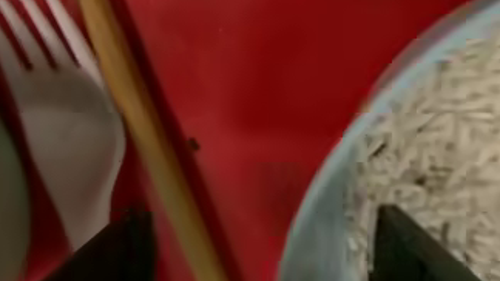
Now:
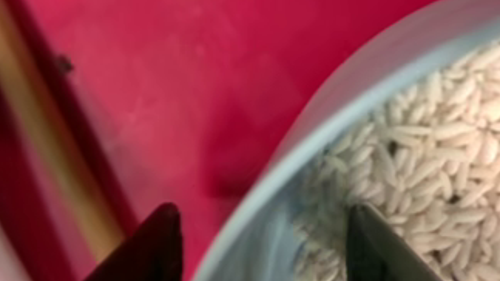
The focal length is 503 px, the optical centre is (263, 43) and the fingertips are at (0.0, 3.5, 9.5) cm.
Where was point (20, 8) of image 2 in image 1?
[162, 102]
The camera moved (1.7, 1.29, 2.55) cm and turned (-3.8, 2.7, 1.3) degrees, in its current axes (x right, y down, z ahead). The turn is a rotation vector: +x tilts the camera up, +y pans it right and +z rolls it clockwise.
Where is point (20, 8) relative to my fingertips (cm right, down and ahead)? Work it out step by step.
Same point in image 1: (162, 102)
Lens distortion: small
Corrected for the turn = (162, 102) rotated by (3.8, -2.7, -1.3) degrees = (139, 71)
Disparity in x = 139 − 20 = 119 px
Pixels from centre = 139 − 263 = -124 px
Depth = (focal length × move right − pixels from centre × move ahead) / disparity = (503 × 1.7 − (-124) × 2.55) / 119 = (855.1 − (-316.2)) / 119 = 1171.3 / 119 = 9.8 cm
Right of the camera = (x − centre x) × depth / focal length = (20 − 263) × 9.8 / 503 = -4.7 cm
Down from the camera = (y − centre y) × depth / focal length = (8 − 43) × 9.8 / 503 = -0.7 cm
From the fingertips = (right, down, depth) − fingertips = (-4.7, -0.7, 9.8) − (0.0, 3.5, 9.5) = (-4.7, -4.2, 0.3) cm
Between the fingers? no
